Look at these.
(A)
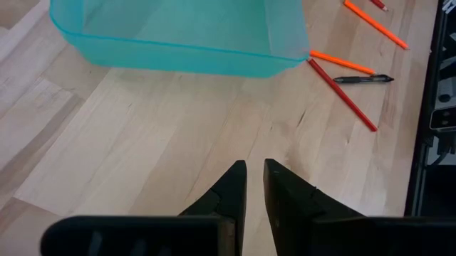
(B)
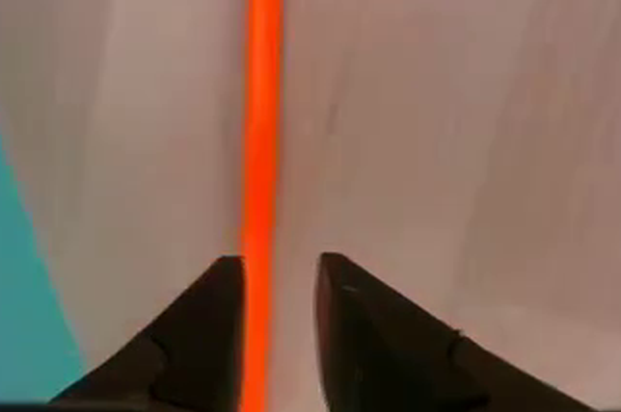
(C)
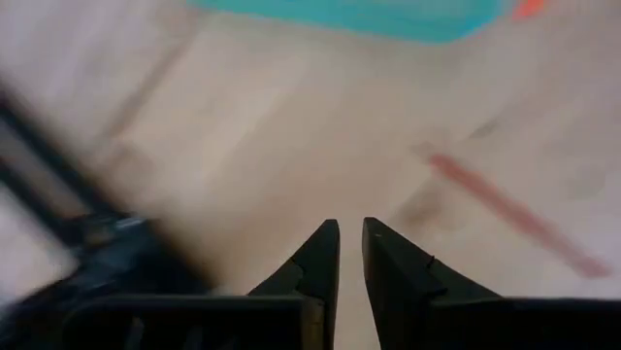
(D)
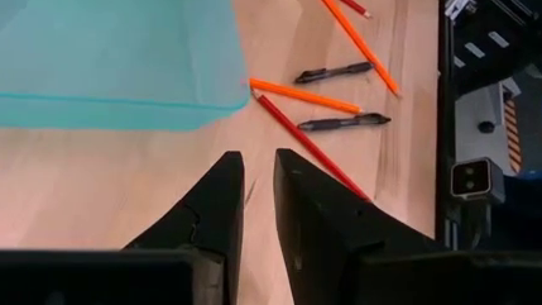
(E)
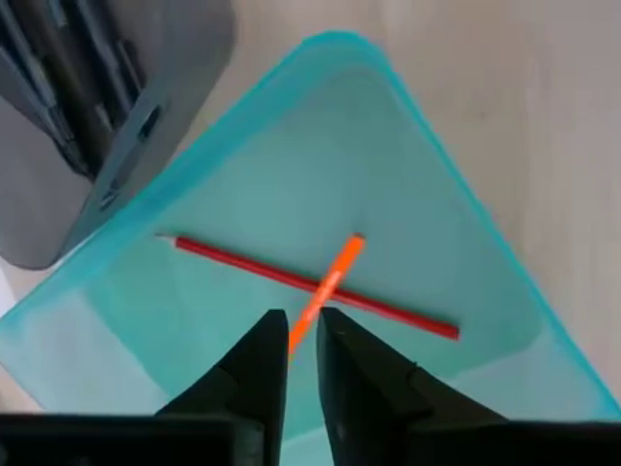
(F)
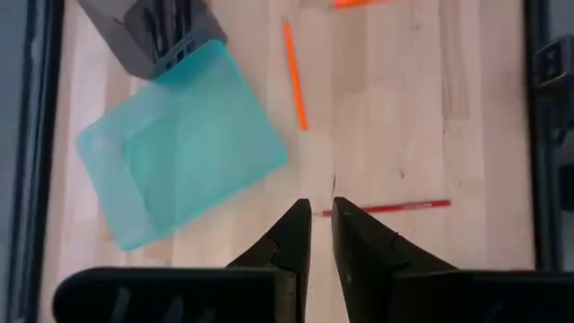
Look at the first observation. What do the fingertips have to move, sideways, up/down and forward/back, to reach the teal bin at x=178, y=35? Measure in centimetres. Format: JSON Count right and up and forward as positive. {"right_cm": -7.7, "up_cm": 6.9, "forward_cm": 22.0}
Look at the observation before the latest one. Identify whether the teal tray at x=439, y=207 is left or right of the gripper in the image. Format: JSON {"answer": "right"}
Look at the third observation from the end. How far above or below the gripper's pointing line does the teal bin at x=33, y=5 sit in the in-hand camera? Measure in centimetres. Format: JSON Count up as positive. {"up_cm": 1.3}
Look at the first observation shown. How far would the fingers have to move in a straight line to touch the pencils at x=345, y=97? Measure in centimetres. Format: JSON {"answer_cm": 32.0}
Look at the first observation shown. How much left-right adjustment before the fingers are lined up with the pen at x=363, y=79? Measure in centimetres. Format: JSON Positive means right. {"right_cm": 21.6}
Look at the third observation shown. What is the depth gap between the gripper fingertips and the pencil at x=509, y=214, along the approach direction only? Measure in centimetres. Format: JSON {"answer_cm": 13.7}
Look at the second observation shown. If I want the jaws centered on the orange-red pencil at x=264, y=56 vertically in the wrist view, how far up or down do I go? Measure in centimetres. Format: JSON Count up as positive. {"up_cm": 3.3}
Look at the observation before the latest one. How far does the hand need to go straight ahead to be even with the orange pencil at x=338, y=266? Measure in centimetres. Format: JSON {"answer_cm": 12.9}
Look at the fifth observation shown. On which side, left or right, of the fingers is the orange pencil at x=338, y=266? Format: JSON {"answer": "right"}
